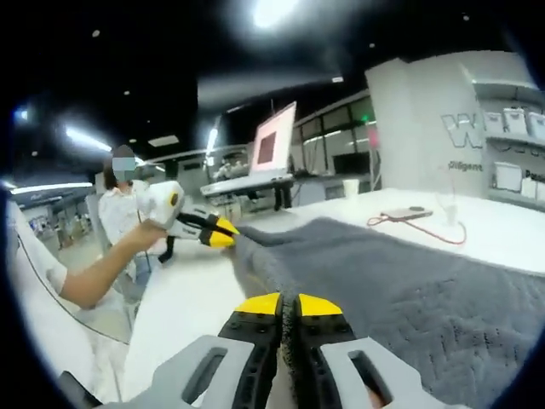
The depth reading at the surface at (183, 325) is 14.7 centimeters.
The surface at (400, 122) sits 191.0 centimeters from the camera.
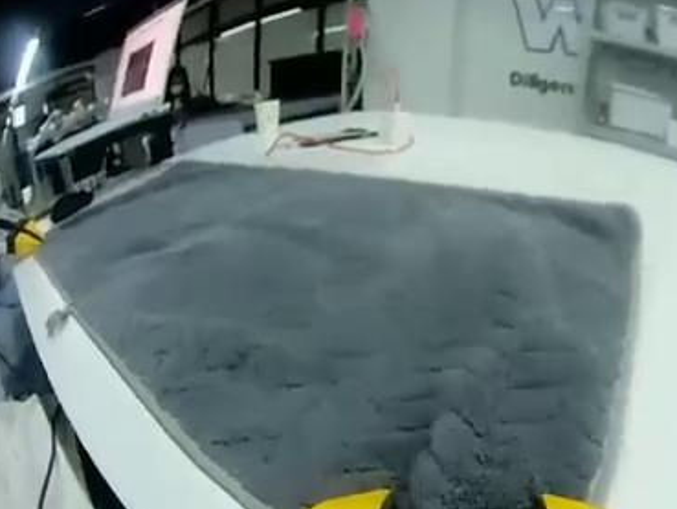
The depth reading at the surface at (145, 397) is 16.7 centimeters.
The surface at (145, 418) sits 15.9 centimeters from the camera.
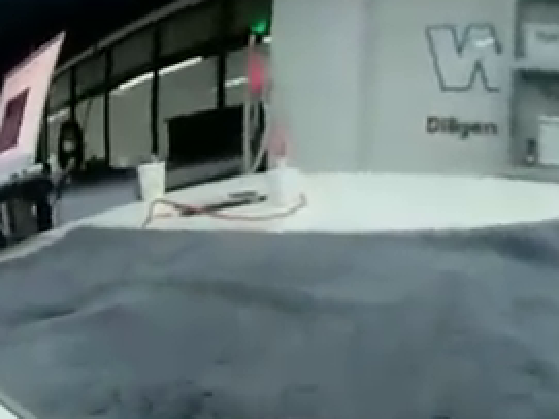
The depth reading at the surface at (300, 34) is 290.0 centimeters.
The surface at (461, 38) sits 249.4 centimeters from the camera.
